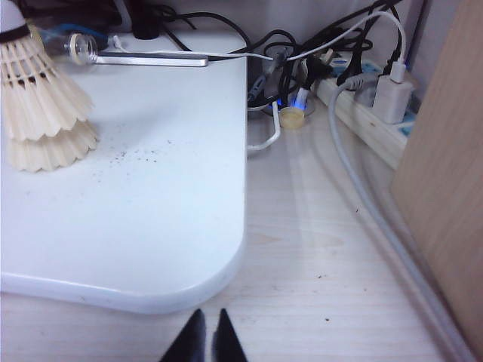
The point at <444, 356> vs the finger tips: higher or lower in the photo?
lower

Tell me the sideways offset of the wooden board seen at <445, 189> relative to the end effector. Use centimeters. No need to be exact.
right 14 centimeters

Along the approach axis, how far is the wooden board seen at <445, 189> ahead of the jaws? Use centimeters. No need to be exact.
14 centimeters

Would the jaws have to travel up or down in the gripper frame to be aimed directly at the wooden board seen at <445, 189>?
down

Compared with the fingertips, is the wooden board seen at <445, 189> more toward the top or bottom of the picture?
top

